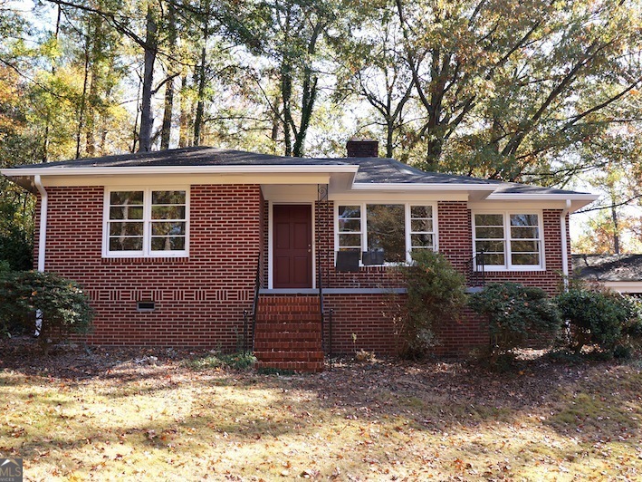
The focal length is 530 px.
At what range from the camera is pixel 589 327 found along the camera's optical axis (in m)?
9.04

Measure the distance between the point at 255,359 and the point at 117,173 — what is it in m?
4.44

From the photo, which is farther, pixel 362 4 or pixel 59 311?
pixel 362 4

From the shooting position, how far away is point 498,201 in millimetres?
12688

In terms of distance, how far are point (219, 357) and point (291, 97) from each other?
58.3 ft

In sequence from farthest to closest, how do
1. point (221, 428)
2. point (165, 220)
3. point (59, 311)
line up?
point (165, 220)
point (59, 311)
point (221, 428)

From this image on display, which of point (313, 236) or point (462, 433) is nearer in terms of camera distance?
point (462, 433)

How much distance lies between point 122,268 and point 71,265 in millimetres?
1033

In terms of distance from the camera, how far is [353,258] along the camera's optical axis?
36.4 feet

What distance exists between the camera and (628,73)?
1845 centimetres

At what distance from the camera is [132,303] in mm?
10204

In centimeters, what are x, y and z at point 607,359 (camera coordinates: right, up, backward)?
(494, -204, -930)

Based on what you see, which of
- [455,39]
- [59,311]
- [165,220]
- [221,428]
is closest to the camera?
[221,428]

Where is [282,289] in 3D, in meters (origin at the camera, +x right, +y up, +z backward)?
(-0.78, -0.99, -10.87)

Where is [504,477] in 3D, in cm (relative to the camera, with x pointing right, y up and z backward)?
(184, -236, -536)

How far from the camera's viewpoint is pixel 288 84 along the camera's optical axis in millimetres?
23999

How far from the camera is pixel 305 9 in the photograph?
51.0 feet

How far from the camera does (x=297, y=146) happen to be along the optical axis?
23.9 m

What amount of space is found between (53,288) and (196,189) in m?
3.21

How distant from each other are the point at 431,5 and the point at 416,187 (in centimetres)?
1125

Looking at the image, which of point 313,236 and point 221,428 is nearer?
point 221,428

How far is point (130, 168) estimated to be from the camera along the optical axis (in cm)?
999

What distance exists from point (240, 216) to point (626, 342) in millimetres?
7340
